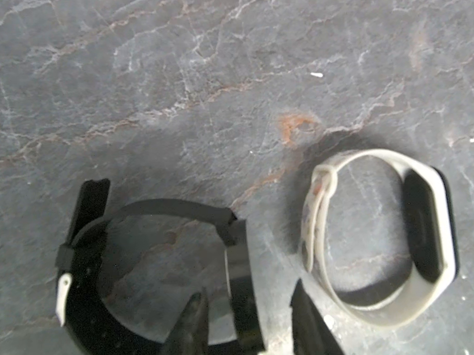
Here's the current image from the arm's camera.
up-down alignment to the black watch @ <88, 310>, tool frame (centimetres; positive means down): +1.3
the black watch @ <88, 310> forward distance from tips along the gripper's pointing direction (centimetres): 0.7
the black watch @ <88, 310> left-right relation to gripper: left
